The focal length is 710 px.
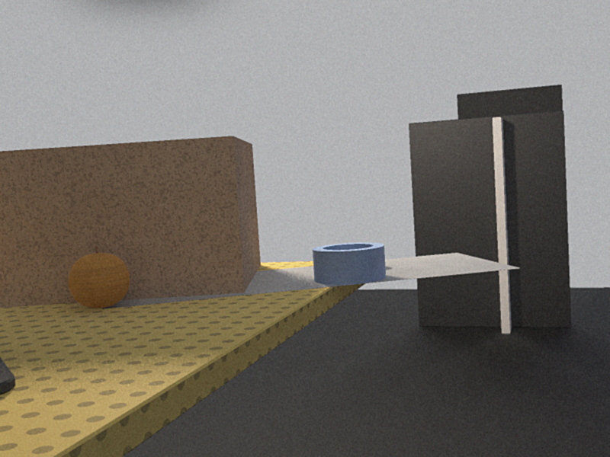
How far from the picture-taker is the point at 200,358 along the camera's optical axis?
653mm

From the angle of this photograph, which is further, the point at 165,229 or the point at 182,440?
the point at 182,440

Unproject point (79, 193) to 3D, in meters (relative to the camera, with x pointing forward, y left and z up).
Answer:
(0.994, 0.315, 0.048)

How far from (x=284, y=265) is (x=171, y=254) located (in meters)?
0.313

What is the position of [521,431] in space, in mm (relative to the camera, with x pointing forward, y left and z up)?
(2564, -779, -732)

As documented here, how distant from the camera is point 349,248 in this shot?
110.2 cm

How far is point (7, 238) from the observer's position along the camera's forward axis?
100.0 centimetres

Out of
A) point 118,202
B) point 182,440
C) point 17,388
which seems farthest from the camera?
point 182,440

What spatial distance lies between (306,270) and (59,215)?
408mm

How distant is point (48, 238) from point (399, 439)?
1866 mm

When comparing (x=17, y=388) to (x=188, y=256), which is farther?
(x=188, y=256)

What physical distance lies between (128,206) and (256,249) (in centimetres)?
29.8

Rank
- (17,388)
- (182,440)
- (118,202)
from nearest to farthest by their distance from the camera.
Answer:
1. (17,388)
2. (118,202)
3. (182,440)

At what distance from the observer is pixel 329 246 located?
3.575ft

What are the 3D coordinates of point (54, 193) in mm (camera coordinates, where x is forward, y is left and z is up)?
(994, 350, 50)

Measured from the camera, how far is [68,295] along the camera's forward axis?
1005 millimetres

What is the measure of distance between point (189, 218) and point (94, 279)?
0.157 m

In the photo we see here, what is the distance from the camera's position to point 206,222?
99.4 centimetres

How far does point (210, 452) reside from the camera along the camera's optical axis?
2.552m

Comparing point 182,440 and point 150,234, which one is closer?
point 150,234

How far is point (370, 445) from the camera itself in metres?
2.521

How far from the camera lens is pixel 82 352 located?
27.81 inches

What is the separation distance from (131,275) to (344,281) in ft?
0.987
